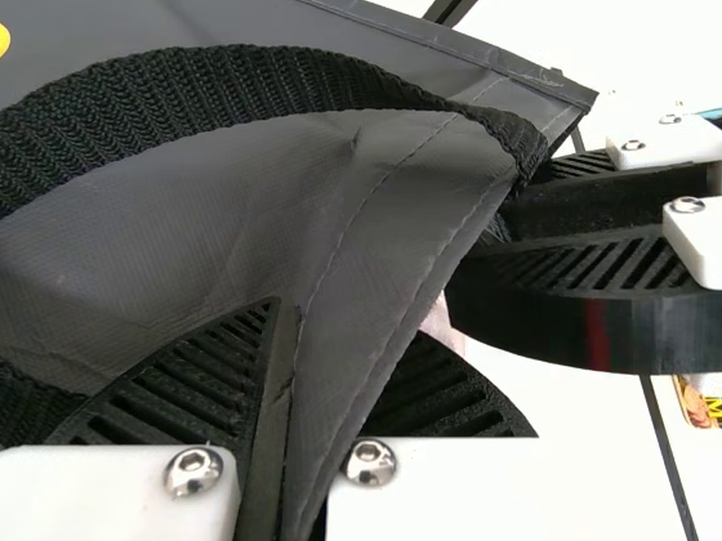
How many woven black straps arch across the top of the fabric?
Just one

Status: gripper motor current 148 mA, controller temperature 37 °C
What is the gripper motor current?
148 mA

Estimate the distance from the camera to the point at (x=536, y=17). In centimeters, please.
48.3 cm

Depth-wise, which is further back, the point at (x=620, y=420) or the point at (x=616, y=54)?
the point at (x=616, y=54)

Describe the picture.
A black gripper with white parts is pinching the edge of a dark grey fabric item with a black woven strap, above a white surface.

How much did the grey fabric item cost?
The photo can't tell me what the fabric item cost.

